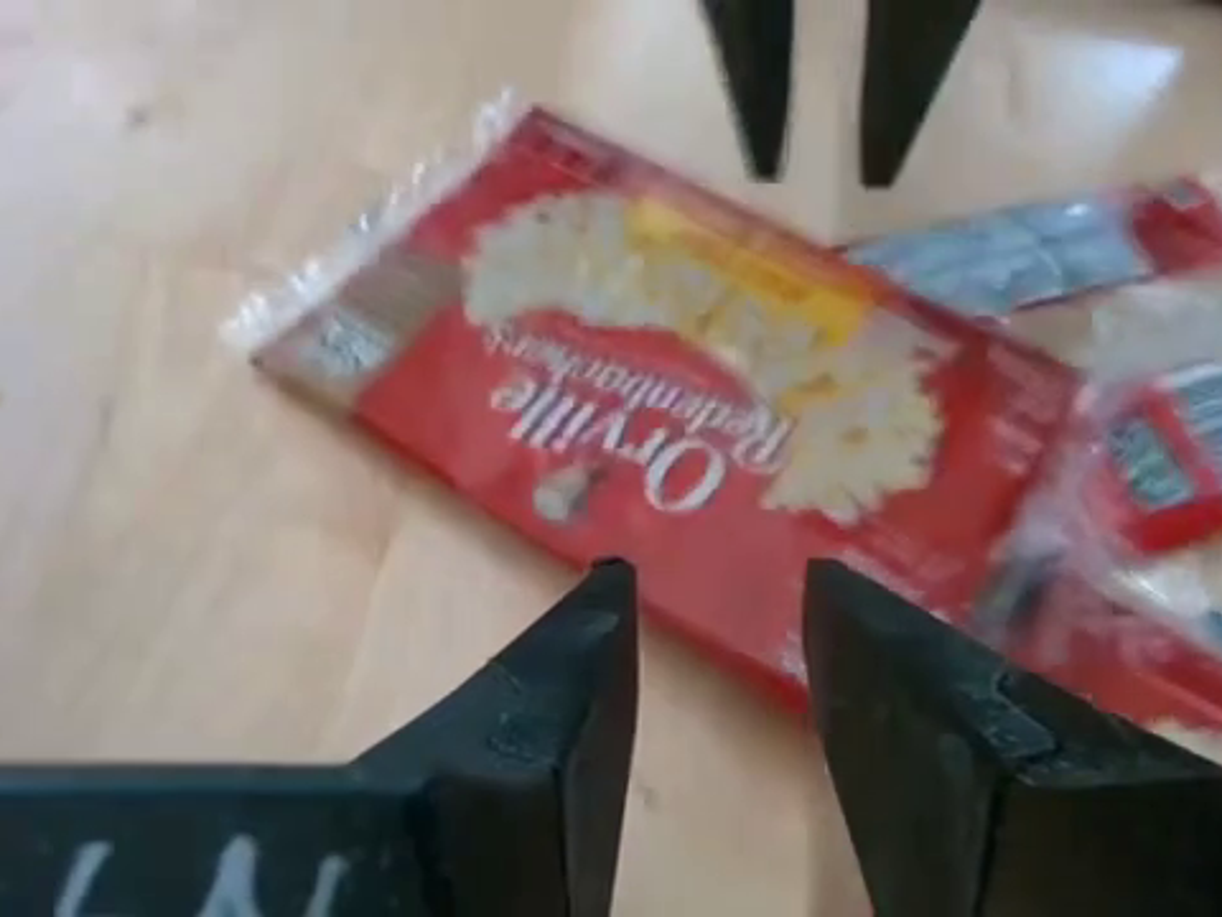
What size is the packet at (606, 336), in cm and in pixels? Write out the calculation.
Real size ~ 17.8 cm
Opposite edges: (389, 202), (989, 573)
Apparent size = sqrt((989 - 389)**2 + (573 - 202)**2) = 705 px
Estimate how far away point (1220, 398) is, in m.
0.208
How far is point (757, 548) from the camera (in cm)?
17.1
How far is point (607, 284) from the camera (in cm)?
20.2
